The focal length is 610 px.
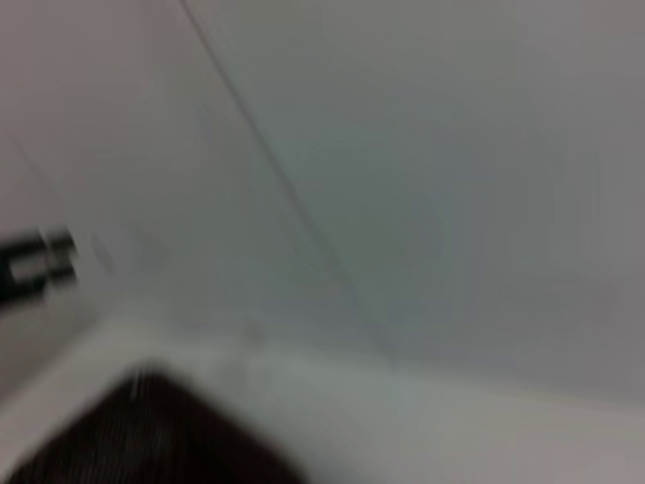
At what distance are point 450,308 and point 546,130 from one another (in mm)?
190

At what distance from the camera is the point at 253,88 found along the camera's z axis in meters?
0.462

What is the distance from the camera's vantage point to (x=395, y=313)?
1.805 feet

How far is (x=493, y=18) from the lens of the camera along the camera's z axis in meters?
0.334

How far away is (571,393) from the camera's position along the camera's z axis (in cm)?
48.7

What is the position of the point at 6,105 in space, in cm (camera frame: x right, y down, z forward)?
(-35.5, -15.2, 67.8)

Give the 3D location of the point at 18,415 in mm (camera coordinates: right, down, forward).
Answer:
(-443, 246, 878)

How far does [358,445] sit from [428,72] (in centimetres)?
32.8

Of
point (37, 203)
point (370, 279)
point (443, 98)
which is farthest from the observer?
point (37, 203)

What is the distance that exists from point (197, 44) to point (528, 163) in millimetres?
260

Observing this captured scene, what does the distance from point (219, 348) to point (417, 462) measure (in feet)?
1.147

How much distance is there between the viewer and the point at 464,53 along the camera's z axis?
1.165 ft

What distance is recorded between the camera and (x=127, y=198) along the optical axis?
67.0 centimetres

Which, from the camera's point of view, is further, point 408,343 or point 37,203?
point 37,203

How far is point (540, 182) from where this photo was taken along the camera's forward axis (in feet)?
1.256

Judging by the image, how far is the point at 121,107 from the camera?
0.568 metres

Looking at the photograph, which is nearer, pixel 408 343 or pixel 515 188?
pixel 515 188

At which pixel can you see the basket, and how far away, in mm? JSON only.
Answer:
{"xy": [152, 435], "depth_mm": 591}
